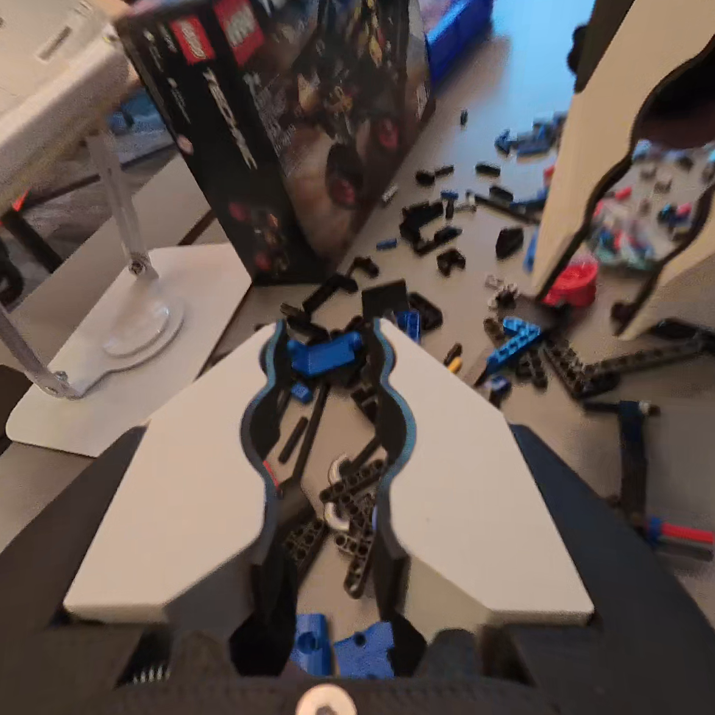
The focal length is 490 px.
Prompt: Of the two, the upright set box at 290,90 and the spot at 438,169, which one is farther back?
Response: the spot at 438,169

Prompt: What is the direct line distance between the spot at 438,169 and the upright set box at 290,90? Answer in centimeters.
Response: roughly 16.4 cm

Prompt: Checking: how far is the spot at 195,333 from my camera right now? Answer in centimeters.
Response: roughly 38.3 cm

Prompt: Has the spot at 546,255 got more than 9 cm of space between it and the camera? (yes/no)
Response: yes

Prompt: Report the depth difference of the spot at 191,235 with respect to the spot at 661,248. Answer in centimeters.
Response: roughly 19.5 cm

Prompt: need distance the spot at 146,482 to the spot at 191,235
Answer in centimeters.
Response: roughly 46.7 cm

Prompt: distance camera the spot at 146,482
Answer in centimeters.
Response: roughly 7.8 cm

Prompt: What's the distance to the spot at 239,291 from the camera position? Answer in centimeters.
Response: roughly 40.2 cm

